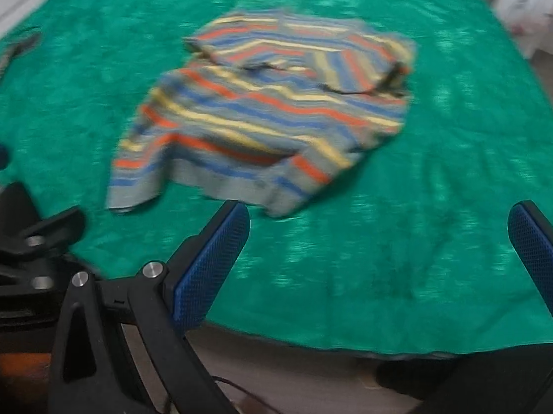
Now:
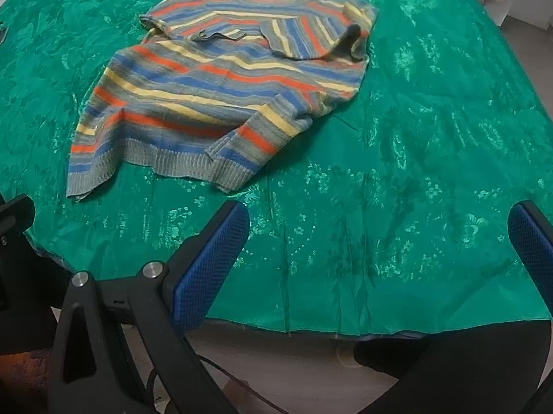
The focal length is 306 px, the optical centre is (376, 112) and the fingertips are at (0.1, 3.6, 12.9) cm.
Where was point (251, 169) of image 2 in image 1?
[303, 197]
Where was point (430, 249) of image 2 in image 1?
[465, 276]
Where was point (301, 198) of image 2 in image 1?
[348, 225]
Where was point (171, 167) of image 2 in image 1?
[220, 190]
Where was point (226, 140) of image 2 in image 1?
[280, 168]
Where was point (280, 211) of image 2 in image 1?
[328, 237]
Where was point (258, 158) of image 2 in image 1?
[311, 187]
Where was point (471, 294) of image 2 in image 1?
[500, 318]
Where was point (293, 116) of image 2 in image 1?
[346, 149]
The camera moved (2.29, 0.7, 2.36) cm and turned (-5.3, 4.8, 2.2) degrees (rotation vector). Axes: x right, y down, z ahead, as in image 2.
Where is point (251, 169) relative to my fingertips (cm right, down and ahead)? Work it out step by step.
In image 1: (303, 197)
Lens distortion: too large to triangulate
Depth ≈ 27.0 cm
Right of the camera ≈ -11.9 cm
Down from the camera ≈ 5.4 cm
Offset = (right, down, depth) − fingertips = (-11.9, 5.4, 27.0) − (0.1, 3.6, 12.9) = (-12.0, 1.8, 14.1) cm
Between the fingers? no
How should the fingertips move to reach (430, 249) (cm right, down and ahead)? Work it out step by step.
In image 1: (465, 276)
Lens distortion: too large to triangulate
Depth ≈ 28.4 cm
Right of the camera ≈ 5.5 cm
Down from the camera ≈ 13.9 cm
Offset = (right, down, depth) − fingertips = (5.5, 13.9, 28.4) − (0.1, 3.6, 12.9) = (5.4, 10.3, 15.5) cm
Between the fingers? no
